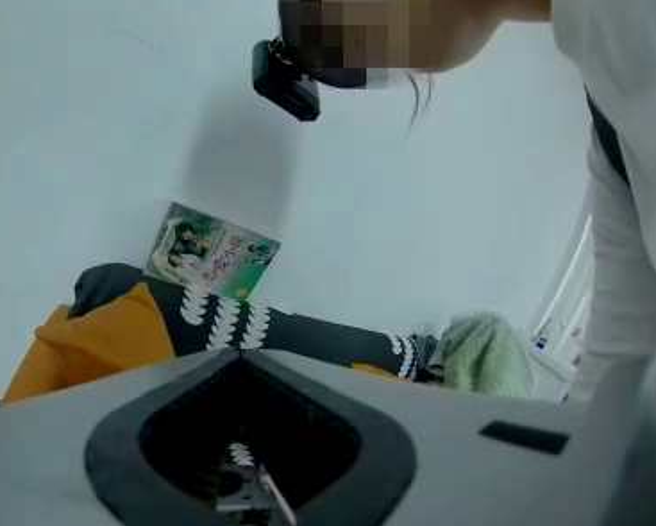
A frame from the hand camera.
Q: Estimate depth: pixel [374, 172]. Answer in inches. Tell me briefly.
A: The camera is separated from pixel [374, 172] by 22.3 in.
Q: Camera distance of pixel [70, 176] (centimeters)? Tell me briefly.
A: In this image, the depth of pixel [70, 176] is roughly 27.8 cm.
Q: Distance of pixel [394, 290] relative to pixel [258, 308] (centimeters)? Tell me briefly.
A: distance from pixel [258, 308] to pixel [394, 290] is roughly 38.0 cm
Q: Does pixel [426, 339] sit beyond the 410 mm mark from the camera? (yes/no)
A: yes
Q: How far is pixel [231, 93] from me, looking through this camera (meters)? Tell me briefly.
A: From the lens, pixel [231, 93] is about 0.358 m away.
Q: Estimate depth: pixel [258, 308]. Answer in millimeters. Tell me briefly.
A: From the viewpoint of this photo, pixel [258, 308] is 539 mm away.
